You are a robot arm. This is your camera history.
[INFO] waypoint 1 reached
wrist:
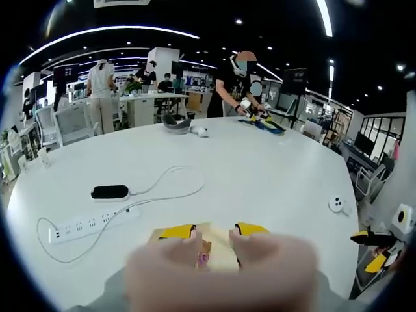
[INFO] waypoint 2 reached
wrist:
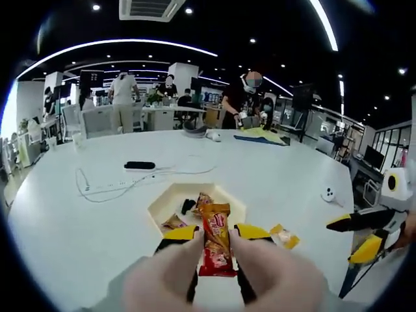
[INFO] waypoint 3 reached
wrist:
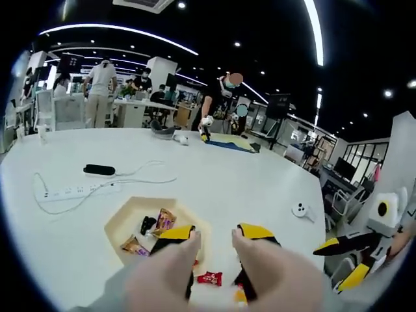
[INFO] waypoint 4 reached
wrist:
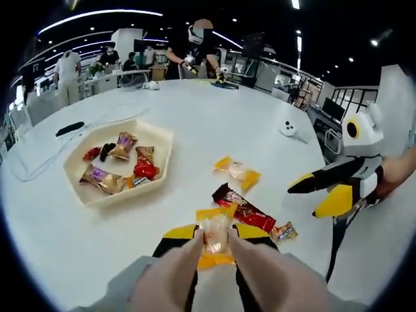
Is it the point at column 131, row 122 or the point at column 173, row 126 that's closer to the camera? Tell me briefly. Should be the point at column 131, row 122.
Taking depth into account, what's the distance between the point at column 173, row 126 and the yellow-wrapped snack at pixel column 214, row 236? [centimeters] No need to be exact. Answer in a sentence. My estimate is 25cm.
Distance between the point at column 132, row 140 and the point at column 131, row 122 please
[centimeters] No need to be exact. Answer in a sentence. That's roughly 5cm.
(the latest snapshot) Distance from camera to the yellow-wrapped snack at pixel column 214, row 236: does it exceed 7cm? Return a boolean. True
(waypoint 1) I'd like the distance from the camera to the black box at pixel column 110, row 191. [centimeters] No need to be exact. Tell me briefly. Roughly 28cm.
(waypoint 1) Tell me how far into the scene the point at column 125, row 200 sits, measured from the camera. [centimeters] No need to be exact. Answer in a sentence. The depth is 28cm.
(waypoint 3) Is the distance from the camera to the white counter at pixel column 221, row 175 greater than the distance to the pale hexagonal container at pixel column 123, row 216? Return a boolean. True
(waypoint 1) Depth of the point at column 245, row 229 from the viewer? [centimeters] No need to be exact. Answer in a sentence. The camera is 9cm from the point at column 245, row 229.
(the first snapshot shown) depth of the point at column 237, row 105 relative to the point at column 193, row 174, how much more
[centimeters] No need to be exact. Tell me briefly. Around 61cm, I think.
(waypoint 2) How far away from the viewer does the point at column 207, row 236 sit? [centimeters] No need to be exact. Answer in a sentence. It's about 11cm away.
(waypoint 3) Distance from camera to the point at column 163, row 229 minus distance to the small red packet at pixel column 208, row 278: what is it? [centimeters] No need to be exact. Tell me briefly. by 6cm
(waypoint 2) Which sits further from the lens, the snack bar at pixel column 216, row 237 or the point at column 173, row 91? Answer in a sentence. It would be the point at column 173, row 91.
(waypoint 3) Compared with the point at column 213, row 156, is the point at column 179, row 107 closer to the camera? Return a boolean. False
